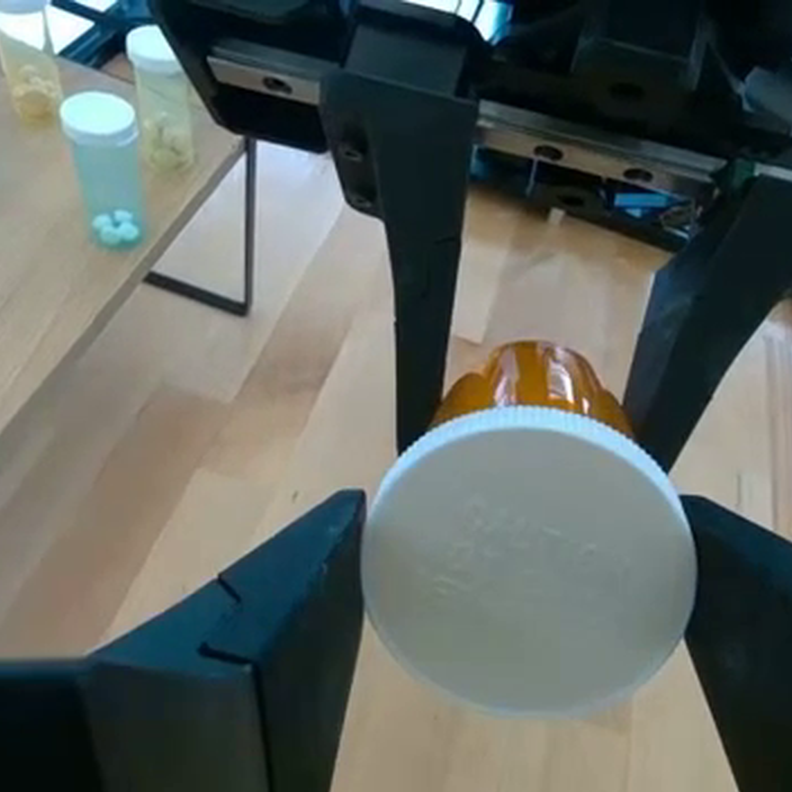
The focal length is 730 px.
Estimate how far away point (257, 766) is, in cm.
6.2
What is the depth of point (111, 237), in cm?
31.7
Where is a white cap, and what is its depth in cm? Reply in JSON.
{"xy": [529, 554], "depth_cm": 9.6}
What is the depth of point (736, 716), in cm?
8.8
